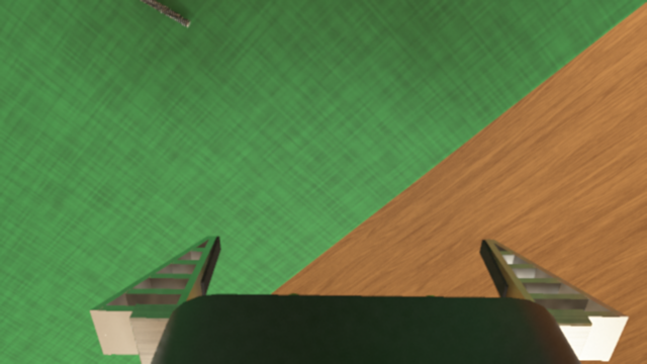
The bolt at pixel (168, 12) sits 164mm from the camera.
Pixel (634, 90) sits 821mm from the camera.
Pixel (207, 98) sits 184mm from the camera.
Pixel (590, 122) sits 854mm from the camera.
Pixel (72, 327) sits 251mm from the camera.
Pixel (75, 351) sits 261mm from the camera.
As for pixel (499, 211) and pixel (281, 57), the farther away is pixel (499, 211).
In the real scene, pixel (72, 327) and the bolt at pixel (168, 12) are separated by 185mm, point to point.
